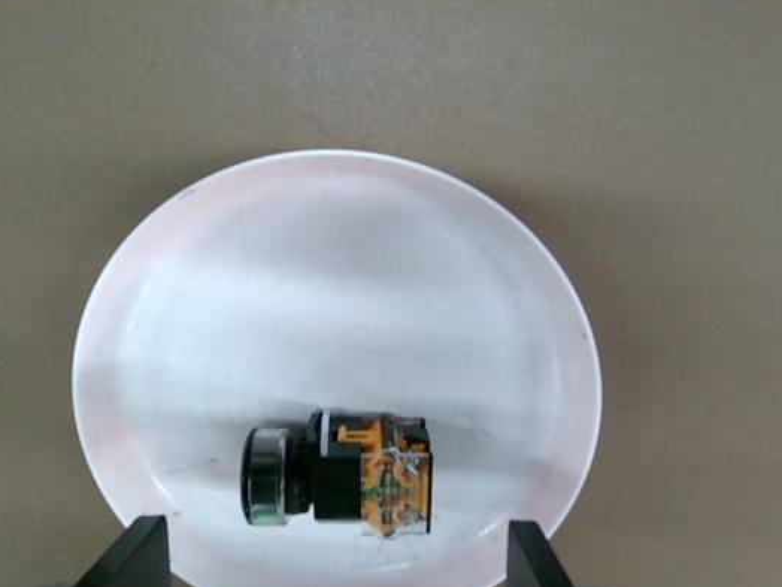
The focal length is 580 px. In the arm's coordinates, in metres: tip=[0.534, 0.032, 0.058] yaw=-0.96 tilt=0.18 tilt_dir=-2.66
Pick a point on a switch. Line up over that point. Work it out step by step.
Switch: at (341, 477)
Spot straight below the gripper: (350, 469)
Error right in the image ~ -0.003 m
Error up in the image ~ -0.003 m
Image right, in the arm's axes = (cos(yaw), sin(yaw)) = (cos(-0.96), sin(-0.96)) = (0.574, -0.819)
Image up, in the arm's axes = (-sin(yaw), cos(yaw)) = (0.819, 0.574)
Move = error right * image right + error up * image up = -0.003 * (0.574, -0.819) + (-0.003) * (0.819, 0.574) = (-0.004, 0.001) m
Target = tip + move = (0.534, 0.032) + (-0.004, 0.001) = (0.530, 0.033) m
Distance to move = sqrt((-0.004)**2 + 0.001**2) = 0.004 m
Lined up before moving (within 0.02 m)? 0.004 < 0.02, so yes
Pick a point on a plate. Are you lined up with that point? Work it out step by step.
Plate: at (346, 292)
Spot straight below the gripper: (350, 469)
Error right in the image ~ -0.001 m
Error up in the image ~ 0.056 m
Image right, in the arm's axes = (cos(yaw), sin(yaw)) = (cos(-0.96), sin(-0.96)) = (0.574, -0.819)
Image up, in the arm's axes = (-sin(yaw), cos(yaw)) = (0.819, 0.574)
Move = error right * image right + error up * image up = -0.001 * (0.574, -0.819) + 0.056 * (0.819, 0.574) = (0.045, 0.033) m
Target = tip + move = (0.534, 0.032) + (0.045, 0.033) = (0.579, 0.065) m
Distance to move = sqrt(0.045**2 + 0.033**2) = 0.056 m
Lined up (within 0.02 m)? 0.056 >= 0.02, so no
